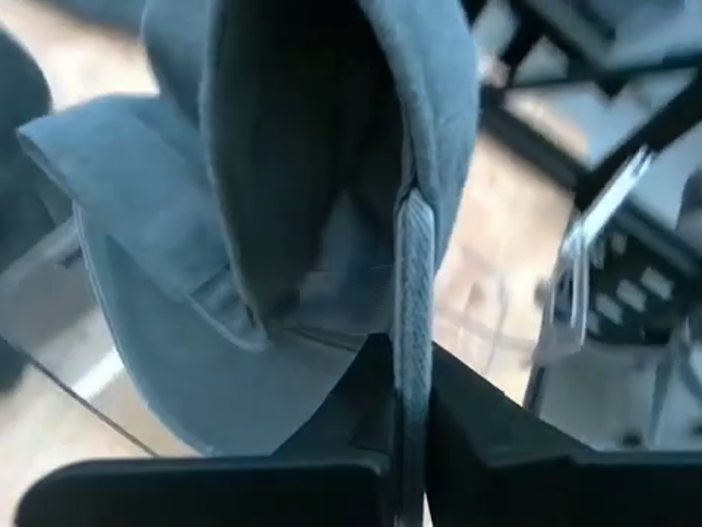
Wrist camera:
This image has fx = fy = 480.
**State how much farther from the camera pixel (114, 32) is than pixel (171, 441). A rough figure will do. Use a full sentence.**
The depth of pixel (114, 32) minus the depth of pixel (171, 441) comes out to 160 mm.

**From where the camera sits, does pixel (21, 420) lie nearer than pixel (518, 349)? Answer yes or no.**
Yes

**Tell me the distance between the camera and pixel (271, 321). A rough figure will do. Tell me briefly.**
The depth of pixel (271, 321) is 153 mm.

